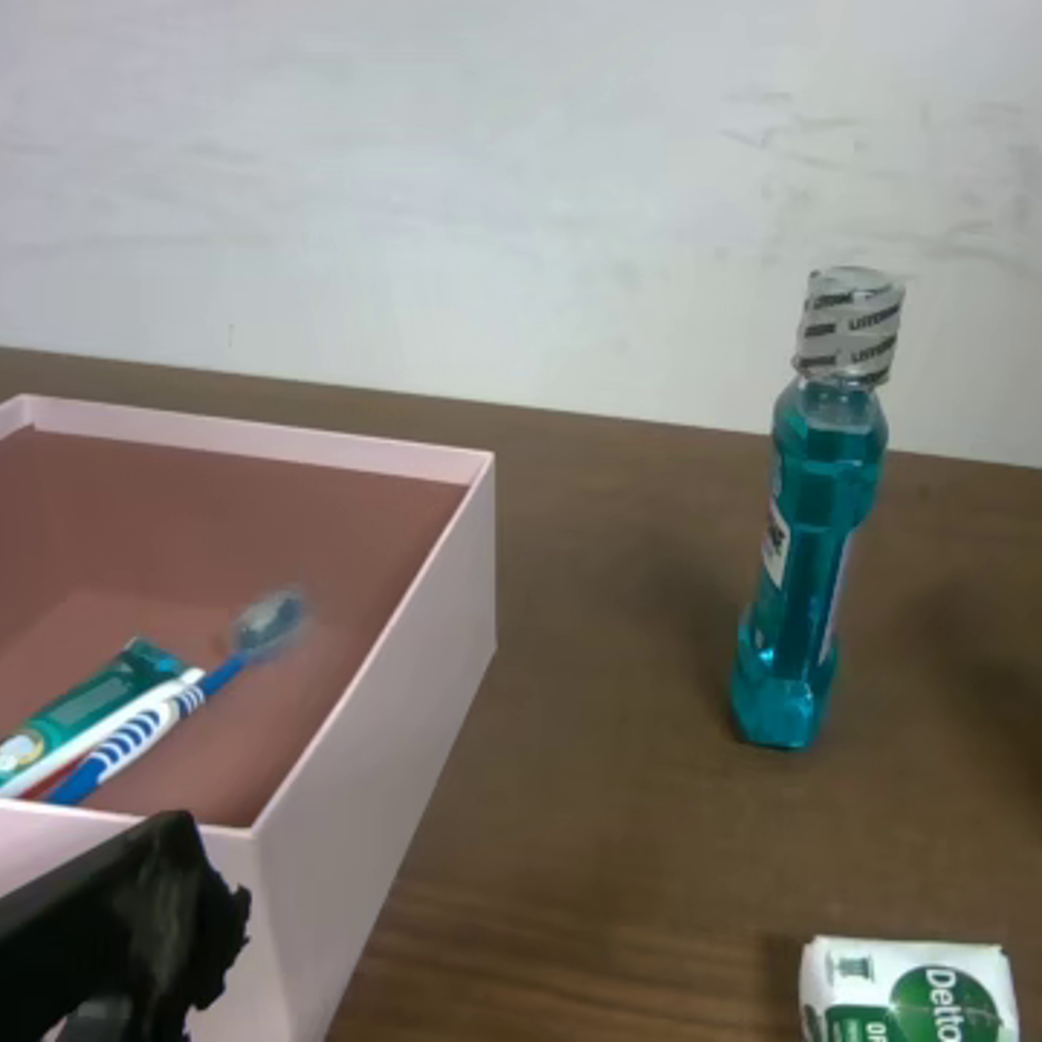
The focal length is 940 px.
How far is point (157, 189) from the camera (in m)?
0.593
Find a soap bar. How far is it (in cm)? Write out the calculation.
Position in the image: (884, 988)
Endpoints: (800, 989), (1011, 989)
Apparent span = 1011 - 800 = 211 px
Physical span ≈ 5.4 cm
Distance from the camera = focal length × physical span / apparent span = 940 × 5.4 / 211 = 24.1 cm
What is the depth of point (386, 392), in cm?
64.1
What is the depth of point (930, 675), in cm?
41.1
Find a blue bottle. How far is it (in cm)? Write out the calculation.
Position in the image: (826, 415)
Endpoints: (771, 500), (866, 515)
Apparent span = √((866 - 771)² + (515 - 500)²) = 96 px
Physical span ≈ 3.2 cm
Distance from the camera = focal length × physical span / apparent span = 940 × 3.2 / 96 = 31.3 cm
